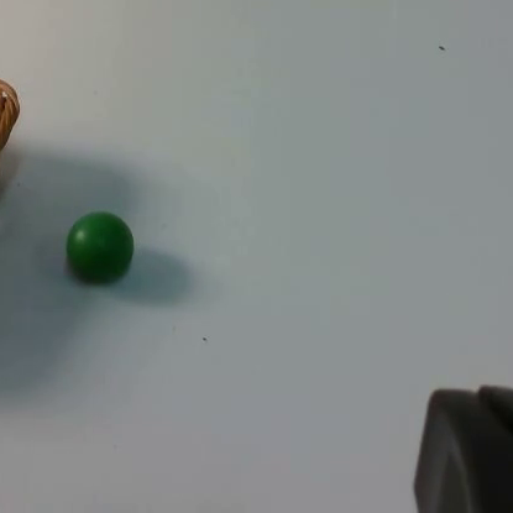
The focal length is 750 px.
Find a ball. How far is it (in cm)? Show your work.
Pixel: (101, 246)
Opposite edges: (100, 211), (100, 284)
Size in pixels = 284 − 211 = 73 px
True size ≈ 4.7 cm
Depth = focal length × true size ÷ size in pixels = 750 × 4.7 ÷ 73 = 48.3 cm
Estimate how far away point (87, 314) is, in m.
0.480
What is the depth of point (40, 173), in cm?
56.7
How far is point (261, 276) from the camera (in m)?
0.499
